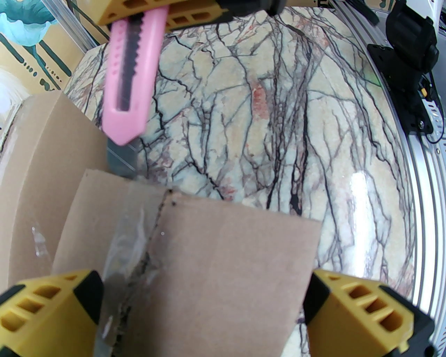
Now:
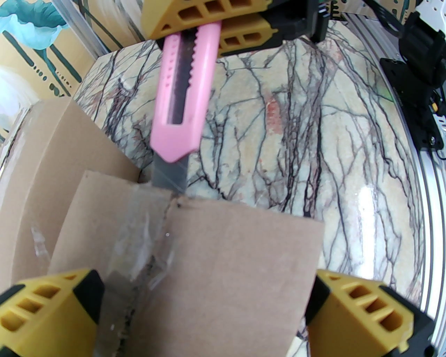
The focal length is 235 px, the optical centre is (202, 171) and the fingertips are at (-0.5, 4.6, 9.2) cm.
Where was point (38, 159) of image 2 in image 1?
[30, 152]
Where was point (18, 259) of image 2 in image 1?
[16, 249]
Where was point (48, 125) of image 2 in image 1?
[39, 119]
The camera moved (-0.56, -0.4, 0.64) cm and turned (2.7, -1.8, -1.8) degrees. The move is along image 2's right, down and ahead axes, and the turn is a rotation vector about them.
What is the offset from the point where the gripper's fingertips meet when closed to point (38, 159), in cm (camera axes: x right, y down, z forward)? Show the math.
Same point in image 1: (30, 152)
Lens distortion: small
Without the rotation = (30, 152) rotated by (-2.7, 1.8, 1.8) degrees = (42, 158)
Parallax in x = 42 - 38 = 4 px, too small to triangulate
Estimated depth ≈ 16.6 cm
Right of the camera ≈ -14.6 cm
Down from the camera ≈ -1.0 cm
From the fingertips = (right, down, depth) - fingertips = (-14.6, -1.0, 16.6) - (-0.5, 4.6, 9.2) = (-14.1, -5.6, 7.4) cm
Would the fingertips close on that exact spot? no
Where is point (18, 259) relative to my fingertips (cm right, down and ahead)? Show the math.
Same point in image 1: (16, 249)
Lens distortion: small
Without the rotation = (16, 249) rotated by (-2.7, 1.8, 1.8) degrees = (22, 254)
Parallax in y = 254 - 259 = -5 px, too small to triangulate
Estimated depth ≈ 13.4 cm
Right of the camera ≈ -15.4 cm
Down from the camera ≈ 7.4 cm
From the fingertips = (right, down, depth) - fingertips = (-15.4, 7.4, 13.4) - (-0.5, 4.6, 9.2) = (-14.9, 2.8, 4.2) cm
Would the fingertips close on that exact spot? no
